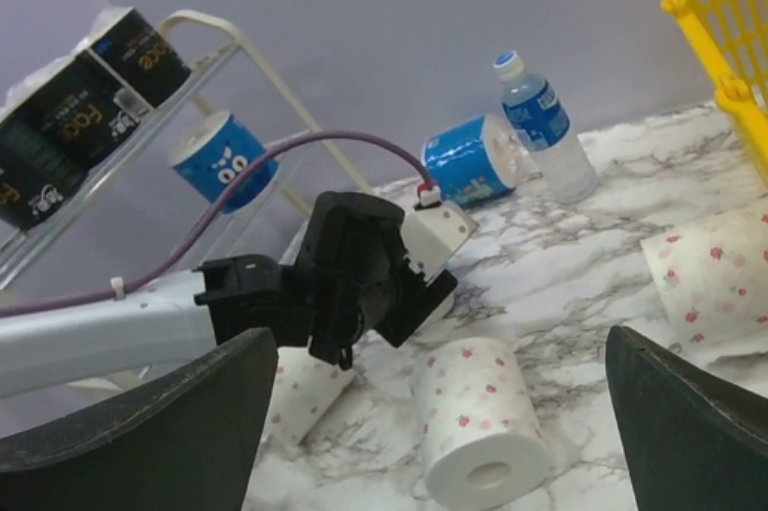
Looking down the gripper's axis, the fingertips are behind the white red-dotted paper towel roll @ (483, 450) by 11 cm.
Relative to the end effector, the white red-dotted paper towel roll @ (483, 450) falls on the right.
